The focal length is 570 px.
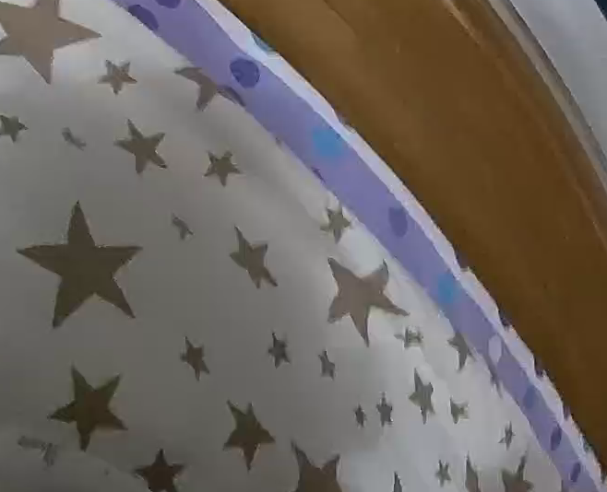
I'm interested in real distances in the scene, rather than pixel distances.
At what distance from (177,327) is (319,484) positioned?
60mm

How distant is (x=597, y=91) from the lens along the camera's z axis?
31.8cm

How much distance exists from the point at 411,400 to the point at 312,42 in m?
0.150

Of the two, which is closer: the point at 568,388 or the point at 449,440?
the point at 449,440

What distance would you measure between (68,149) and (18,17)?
0.046 metres

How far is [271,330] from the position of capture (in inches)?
6.30

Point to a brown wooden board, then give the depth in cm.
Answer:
[447,49], 23.0 cm

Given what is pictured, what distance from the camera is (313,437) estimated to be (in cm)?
15.5

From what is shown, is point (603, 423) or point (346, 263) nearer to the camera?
point (346, 263)

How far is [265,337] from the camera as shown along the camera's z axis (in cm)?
15.7

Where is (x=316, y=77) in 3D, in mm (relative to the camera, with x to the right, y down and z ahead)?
(7, -74, 243)

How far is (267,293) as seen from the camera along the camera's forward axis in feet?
0.540

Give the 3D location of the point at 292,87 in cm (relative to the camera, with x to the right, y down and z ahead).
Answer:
(-0.3, -6.2, 21.8)

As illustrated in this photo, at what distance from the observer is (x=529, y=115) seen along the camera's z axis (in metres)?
0.241

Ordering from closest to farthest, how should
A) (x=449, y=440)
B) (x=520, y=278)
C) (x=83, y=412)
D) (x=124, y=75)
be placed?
(x=83, y=412)
(x=124, y=75)
(x=449, y=440)
(x=520, y=278)

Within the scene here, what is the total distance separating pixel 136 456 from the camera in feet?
0.375

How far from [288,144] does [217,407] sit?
0.329 feet

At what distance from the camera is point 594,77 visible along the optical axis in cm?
31.3
